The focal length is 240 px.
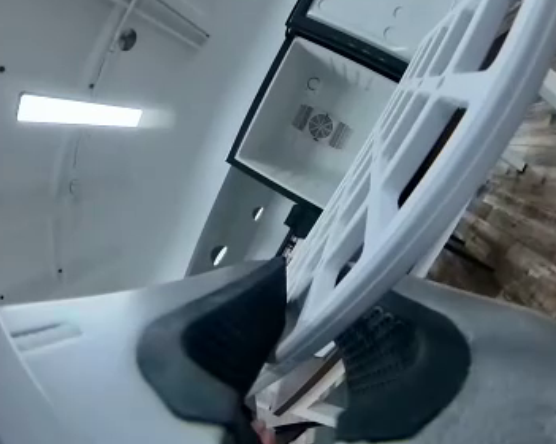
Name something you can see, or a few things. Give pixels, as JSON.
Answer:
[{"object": "shelf", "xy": [466, 83]}]

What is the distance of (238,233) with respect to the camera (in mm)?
4894

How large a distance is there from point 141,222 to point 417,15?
13.199 feet

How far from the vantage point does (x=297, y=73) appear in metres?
0.612

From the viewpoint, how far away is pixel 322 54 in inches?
20.05

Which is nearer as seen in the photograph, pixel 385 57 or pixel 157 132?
pixel 385 57

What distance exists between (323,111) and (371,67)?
10.52 inches

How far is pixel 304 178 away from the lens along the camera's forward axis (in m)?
0.743

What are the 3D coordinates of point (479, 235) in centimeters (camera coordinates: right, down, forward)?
(120.3, 16.2, 121.5)

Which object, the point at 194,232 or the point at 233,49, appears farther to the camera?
the point at 194,232

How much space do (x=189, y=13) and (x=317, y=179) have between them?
109.80 inches

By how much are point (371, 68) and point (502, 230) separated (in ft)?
4.004

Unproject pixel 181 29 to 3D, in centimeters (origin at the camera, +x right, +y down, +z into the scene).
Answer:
(-122.0, -212.2, 211.4)

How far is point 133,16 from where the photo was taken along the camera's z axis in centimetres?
155.4

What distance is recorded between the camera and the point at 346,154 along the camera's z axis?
2.457 feet

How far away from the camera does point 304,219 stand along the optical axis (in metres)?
2.885

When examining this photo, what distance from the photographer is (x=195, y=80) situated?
2.813 meters

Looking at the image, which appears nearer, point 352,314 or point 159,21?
point 352,314
